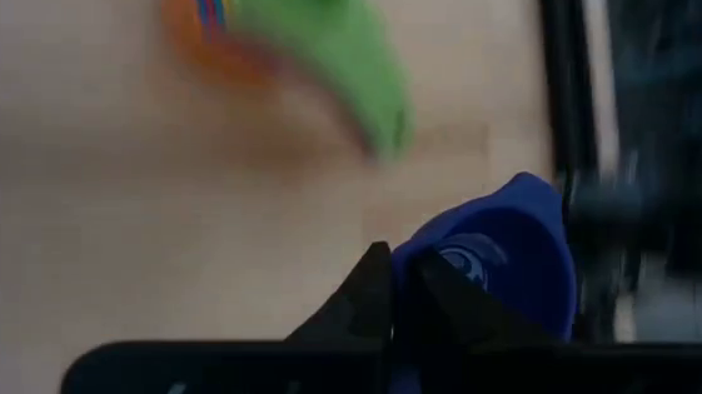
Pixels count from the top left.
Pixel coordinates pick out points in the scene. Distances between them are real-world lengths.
Distance between the spot at (549, 64) and the spot at (247, 254) please
38.2 cm
what is distance of the spot at (433, 274) to the camera
8.3 cm
the spot at (64, 300) or the spot at (247, 254) nearer to camera
the spot at (64, 300)
Does the spot at (250, 13) sit beyond the 10 cm mark from the camera?
yes
what is distance of the spot at (464, 139) to the camera
33.4 cm
Does the spot at (549, 64) lie beyond 20 cm of the camera?
yes
The spot at (479, 183) closer than 20 cm to the lens?
no
